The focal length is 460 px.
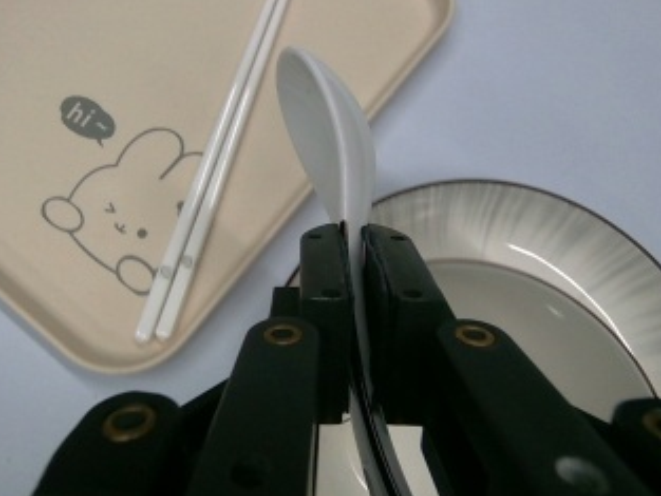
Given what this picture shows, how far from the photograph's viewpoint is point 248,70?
0.768 ft

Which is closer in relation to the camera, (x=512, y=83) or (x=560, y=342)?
(x=560, y=342)

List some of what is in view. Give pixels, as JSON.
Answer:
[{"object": "spoon", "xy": [330, 142]}]

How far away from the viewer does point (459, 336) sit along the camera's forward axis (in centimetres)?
7.2

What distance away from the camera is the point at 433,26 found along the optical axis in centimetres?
24.8

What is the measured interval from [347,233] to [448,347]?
0.047 m

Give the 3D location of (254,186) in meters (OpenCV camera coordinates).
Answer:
(-0.037, -0.029, 0.220)

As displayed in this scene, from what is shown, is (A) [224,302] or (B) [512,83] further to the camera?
(B) [512,83]

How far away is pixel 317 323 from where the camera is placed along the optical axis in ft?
0.257

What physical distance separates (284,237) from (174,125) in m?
0.079

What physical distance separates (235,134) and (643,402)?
0.201 m

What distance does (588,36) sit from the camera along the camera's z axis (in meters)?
0.260

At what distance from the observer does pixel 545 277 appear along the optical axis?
0.208 m

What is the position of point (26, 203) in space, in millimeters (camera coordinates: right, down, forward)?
(-144, -21, 210)

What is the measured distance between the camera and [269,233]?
0.685 feet

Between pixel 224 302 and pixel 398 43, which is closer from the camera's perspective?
pixel 224 302

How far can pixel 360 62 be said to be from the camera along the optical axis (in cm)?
24.1

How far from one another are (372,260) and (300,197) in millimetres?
123
